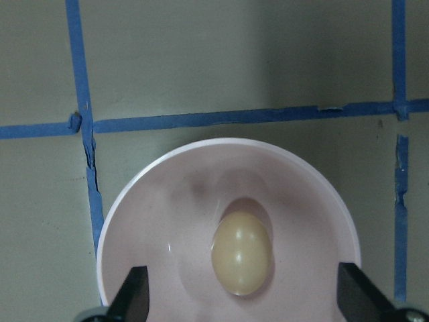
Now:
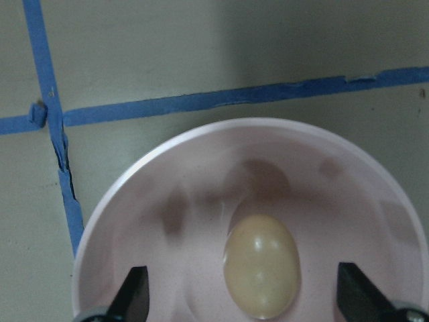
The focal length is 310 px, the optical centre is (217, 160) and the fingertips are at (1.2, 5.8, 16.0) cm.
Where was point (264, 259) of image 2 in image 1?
[243, 248]
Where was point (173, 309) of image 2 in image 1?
[169, 284]
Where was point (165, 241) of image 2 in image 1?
[167, 230]
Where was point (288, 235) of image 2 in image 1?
[263, 230]
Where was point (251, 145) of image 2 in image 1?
[238, 158]
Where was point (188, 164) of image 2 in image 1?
[188, 169]
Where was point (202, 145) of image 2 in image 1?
[199, 155]
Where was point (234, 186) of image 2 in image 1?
[225, 188]
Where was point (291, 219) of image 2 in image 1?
[269, 217]
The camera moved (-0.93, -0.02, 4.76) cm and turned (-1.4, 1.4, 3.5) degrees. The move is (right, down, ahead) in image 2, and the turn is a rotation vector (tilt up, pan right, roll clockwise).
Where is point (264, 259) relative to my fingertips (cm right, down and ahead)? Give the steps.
Same point in image 1: (243, 248)
Lens distortion: small
Corrected for the turn = (243, 248) rotated by (1.4, -1.4, -3.5) degrees = (240, 238)
Disparity in x = 240 − 264 = -24 px
Pixels from centre = 240 − 217 = 23 px
Depth = (focal length × move right − pixels from centre × move ahead) / disparity = (310 × (-0.93) − 23 × 4.76) / (-24) = (-288.3 − 109.48) / (-24) = -397.78 / (-24) = 16.6 cm
Right of the camera = (x − centre x) × depth / focal length = (264 − 217) × 16.6 / 310 = 2.5 cm
Down from the camera = (y − centre y) × depth / focal length = (259 − 160) × 16.6 / 310 = 5.3 cm
From the fingertips = (right, down, depth) − fingertips = (2.5, 5.3, 16.6) − (1.2, 5.8, 16.0) = (1.3, -0.5, 0.6) cm
Between the fingers? maybe
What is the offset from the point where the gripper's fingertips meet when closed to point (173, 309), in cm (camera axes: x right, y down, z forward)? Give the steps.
Same point in image 1: (169, 284)
Lens distortion: small
Corrected for the turn = (169, 284) rotated by (1.4, -1.4, -3.5) degrees = (169, 279)
Disparity in y = 279 − 309 = -30 px
Pixels from centre = 279 − 160 = 119 px
Depth = (focal length × move down − pixels from centre × move ahead) / disparity = (310 × (-0.02) − 119 × 4.76) / (-30) = (-6.2 − 566.44) / (-30) = -572.64 / (-30) = 19.1 cm
Right of the camera = (x − centre x) × depth / focal length = (173 − 217) × 19.1 / 310 = -2.7 cm
Down from the camera = (y − centre y) × depth / focal length = (309 − 160) × 19.1 / 310 = 9.2 cm
From the fingertips = (right, down, depth) − fingertips = (-2.7, 9.2, 19.1) − (1.2, 5.8, 16.0) = (-3.9, 3.4, 3.1) cm
Between the fingers? no
